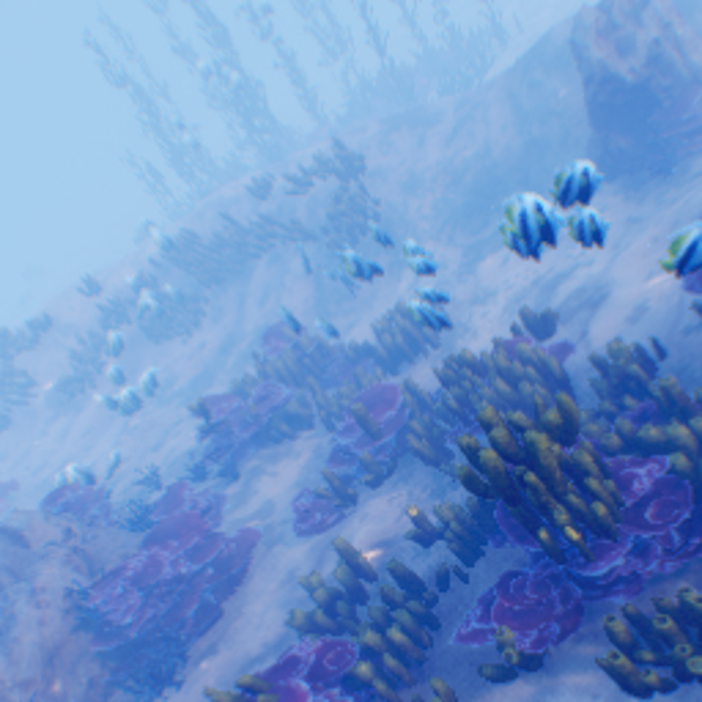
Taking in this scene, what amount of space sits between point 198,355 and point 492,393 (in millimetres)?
12592

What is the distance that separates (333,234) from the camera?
2016 centimetres

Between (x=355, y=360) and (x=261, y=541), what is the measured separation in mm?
4351

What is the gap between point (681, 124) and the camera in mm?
15032

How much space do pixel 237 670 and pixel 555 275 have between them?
7.82 metres

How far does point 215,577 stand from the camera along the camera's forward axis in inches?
448

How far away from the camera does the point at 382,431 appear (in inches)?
460

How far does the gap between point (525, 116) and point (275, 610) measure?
12.0 metres

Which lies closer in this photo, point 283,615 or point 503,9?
point 283,615

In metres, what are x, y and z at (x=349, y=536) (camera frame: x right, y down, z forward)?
(0.00, 2.39, 10.95)

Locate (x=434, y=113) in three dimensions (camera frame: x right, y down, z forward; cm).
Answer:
(202, -508, 2115)

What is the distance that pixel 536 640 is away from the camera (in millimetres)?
6738

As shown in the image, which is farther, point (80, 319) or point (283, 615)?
point (80, 319)

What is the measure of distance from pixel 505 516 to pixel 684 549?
169 cm

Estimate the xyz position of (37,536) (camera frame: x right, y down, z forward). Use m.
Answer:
(-4.35, 2.70, 12.65)

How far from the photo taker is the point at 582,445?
6.80m

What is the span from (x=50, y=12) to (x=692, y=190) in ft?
279

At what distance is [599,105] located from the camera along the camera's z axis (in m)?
15.3

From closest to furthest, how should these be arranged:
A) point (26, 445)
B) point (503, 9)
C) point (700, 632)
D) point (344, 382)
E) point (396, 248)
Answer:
point (700, 632) → point (344, 382) → point (396, 248) → point (26, 445) → point (503, 9)

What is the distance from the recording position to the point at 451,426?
11.3m

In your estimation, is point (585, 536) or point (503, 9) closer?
point (585, 536)

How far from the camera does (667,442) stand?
716 centimetres

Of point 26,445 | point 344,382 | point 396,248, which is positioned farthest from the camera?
point 26,445
